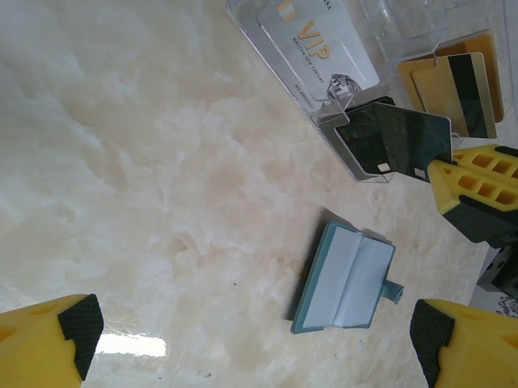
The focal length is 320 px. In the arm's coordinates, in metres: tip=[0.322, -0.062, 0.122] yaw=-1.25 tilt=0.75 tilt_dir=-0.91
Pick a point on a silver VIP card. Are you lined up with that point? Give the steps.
Silver VIP card: at (320, 48)
Going straight down, the gripper lands at: (123, 224)
Offset right in the image ≈ 0.117 m
Offset up in the image ≈ 0.101 m
Image right, in the arm's axes = (cos(yaw), sin(yaw)) = (cos(-1.25), sin(-1.25)) = (0.315, -0.949)
Image up, in the arm's axes = (-sin(yaw), cos(yaw)) = (0.949, 0.315)
Move = offset right × image right + offset up × image up = 0.117 × (0.315, -0.949) + 0.101 × (0.949, 0.315) = (0.133, -0.079) m
New position = tip + move = (0.322, -0.062) + (0.133, -0.079) = (0.455, -0.141) m
Length of the move = √(0.133² + (-0.079)²) = 0.155 m
Lined up (within 0.02 m)? 0.155 ≥ 0.02, so no
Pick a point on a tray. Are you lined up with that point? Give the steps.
Tray: at (279, 74)
Going straight down, the gripper lands at: (123, 224)
Offset right in the image ≈ 0.112 m
Offset up in the image ≈ 0.088 m
Image right, in the arm's axes = (cos(yaw), sin(yaw)) = (cos(-1.25), sin(-1.25)) = (0.315, -0.949)
Image up, in the arm's axes = (-sin(yaw), cos(yaw)) = (0.949, 0.315)
Move = offset right × image right + offset up × image up = 0.112 × (0.315, -0.949) + 0.088 × (0.949, 0.315) = (0.119, -0.079) m
New position = tip + move = (0.322, -0.062) + (0.119, -0.079) = (0.441, -0.141) m
Length of the move = √(0.119² + (-0.079)²) = 0.143 m
Lined up (within 0.02 m)? 0.143 ≥ 0.02, so no
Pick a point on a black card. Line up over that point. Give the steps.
Black card: at (396, 136)
Going straight down, the gripper lands at: (123, 224)
Offset right in the image ≈ 0.189 m
Offset up in the image ≈ 0.046 m
Image right, in the arm's axes = (cos(yaw), sin(yaw)) = (cos(-1.25), sin(-1.25)) = (0.315, -0.949)
Image up, in the arm's axes = (-sin(yaw), cos(yaw)) = (0.949, 0.315)
Move = offset right × image right + offset up × image up = 0.189 × (0.315, -0.949) + 0.046 × (0.949, 0.315) = (0.103, -0.165) m
New position = tip + move = (0.322, -0.062) + (0.103, -0.165) = (0.425, -0.227) m
Length of the move = √(0.103² + (-0.165)²) = 0.195 m
Lined up already (within 0.02 m)? 0.195 ≥ 0.02, so no
